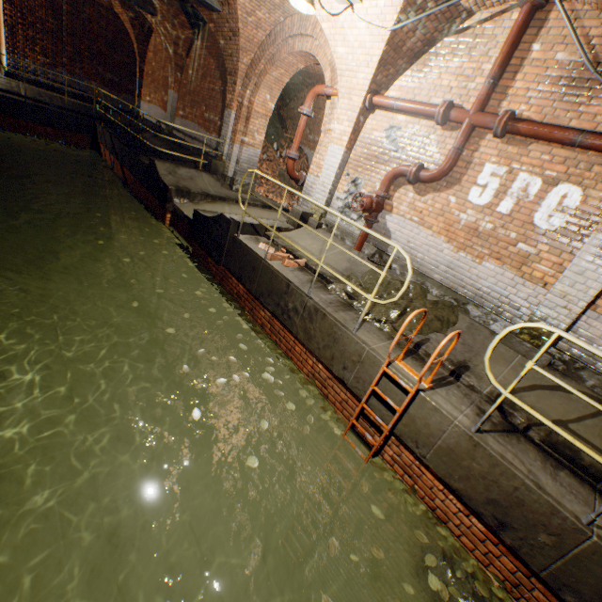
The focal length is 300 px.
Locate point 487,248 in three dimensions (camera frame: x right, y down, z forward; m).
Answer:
(3.04, -0.85, 4.89)

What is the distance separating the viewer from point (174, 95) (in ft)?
40.8

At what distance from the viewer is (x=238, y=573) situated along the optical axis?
5297 millimetres

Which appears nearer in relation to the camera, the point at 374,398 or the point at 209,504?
the point at 374,398

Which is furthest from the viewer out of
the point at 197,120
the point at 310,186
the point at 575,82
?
the point at 197,120

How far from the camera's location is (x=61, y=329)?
914 centimetres

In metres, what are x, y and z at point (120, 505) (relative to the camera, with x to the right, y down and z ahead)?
(-3.49, 3.97, 5.84)

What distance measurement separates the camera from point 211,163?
9.80m

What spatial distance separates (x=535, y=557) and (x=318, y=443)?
277 centimetres

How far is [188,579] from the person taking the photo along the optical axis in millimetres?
5180

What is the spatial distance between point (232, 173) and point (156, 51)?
909 cm

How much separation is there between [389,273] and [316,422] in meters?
3.11

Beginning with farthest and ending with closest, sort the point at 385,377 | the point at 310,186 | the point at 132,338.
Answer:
the point at 132,338, the point at 310,186, the point at 385,377

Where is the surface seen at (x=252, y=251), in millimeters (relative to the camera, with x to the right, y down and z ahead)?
(-908, -926, 5645)

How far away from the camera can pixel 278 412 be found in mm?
5484

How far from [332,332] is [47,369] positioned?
814 cm

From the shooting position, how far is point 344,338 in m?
4.20

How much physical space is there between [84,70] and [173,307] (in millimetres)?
13247

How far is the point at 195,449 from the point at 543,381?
675 cm

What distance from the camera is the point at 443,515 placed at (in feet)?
11.3

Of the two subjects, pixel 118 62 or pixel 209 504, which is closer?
pixel 209 504

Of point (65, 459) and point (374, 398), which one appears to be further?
point (65, 459)

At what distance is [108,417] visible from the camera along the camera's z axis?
7.25 meters
